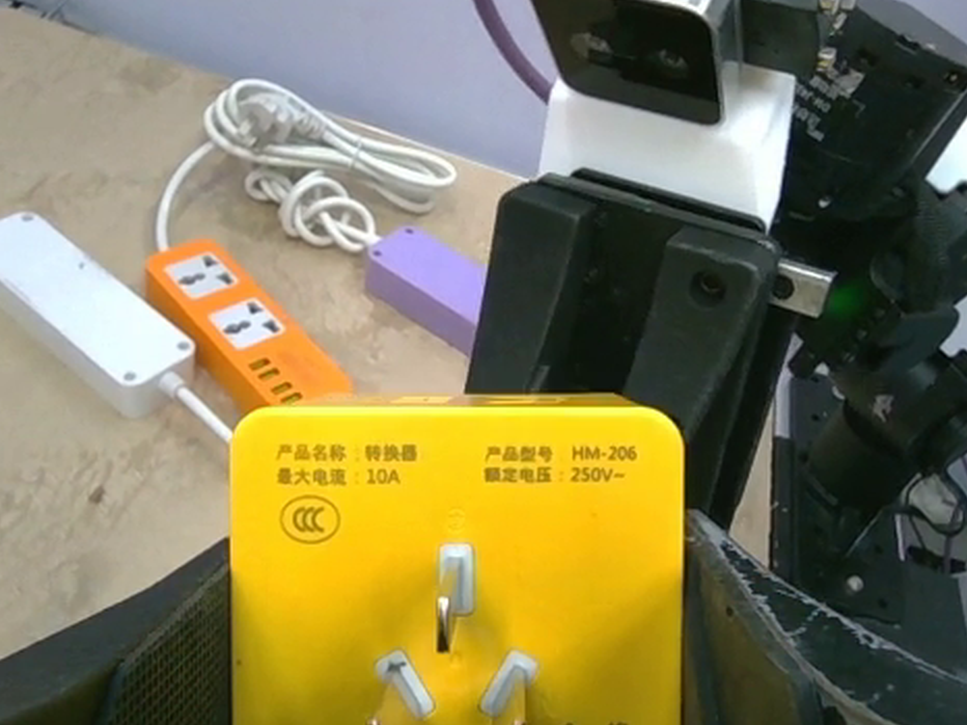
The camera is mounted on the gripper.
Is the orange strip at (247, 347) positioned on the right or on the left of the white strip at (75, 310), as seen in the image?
Right.

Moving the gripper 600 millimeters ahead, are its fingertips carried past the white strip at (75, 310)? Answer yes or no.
Yes.

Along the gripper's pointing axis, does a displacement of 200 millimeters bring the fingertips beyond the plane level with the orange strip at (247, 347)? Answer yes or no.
No.

